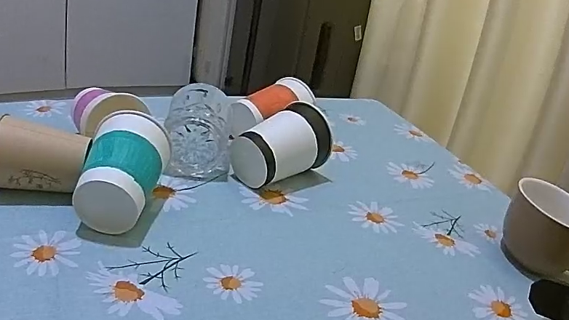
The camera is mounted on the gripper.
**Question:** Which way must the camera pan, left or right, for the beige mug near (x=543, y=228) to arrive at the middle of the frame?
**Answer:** Right

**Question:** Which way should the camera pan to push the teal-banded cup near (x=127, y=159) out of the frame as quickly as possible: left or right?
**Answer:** Right

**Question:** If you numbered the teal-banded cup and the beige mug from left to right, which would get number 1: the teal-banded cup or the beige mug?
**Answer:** The teal-banded cup

